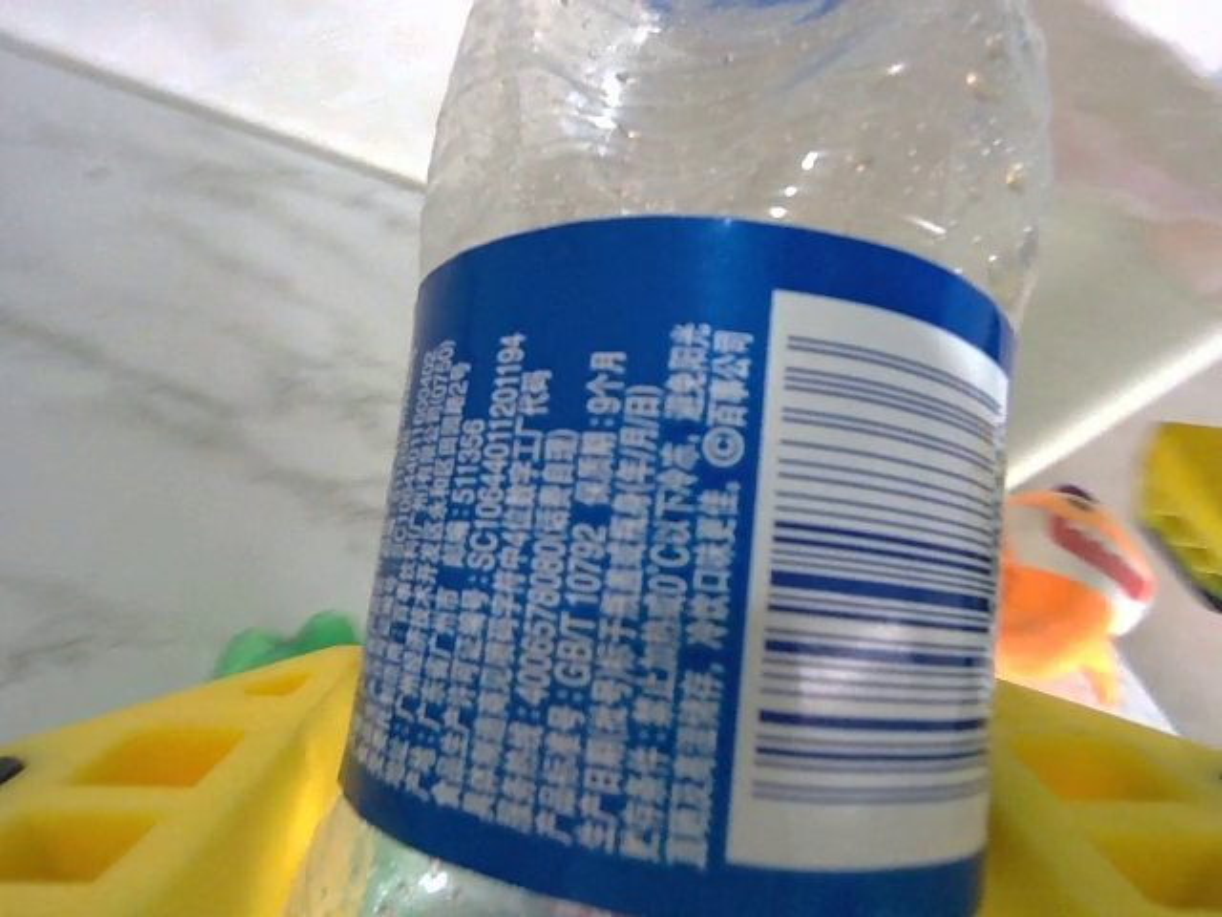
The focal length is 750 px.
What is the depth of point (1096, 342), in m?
0.358
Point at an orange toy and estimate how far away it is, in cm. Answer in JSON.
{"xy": [1075, 572], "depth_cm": 52.0}
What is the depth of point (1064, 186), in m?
0.322
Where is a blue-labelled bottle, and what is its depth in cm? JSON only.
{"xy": [676, 677], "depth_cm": 5.3}
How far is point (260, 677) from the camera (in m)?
0.083
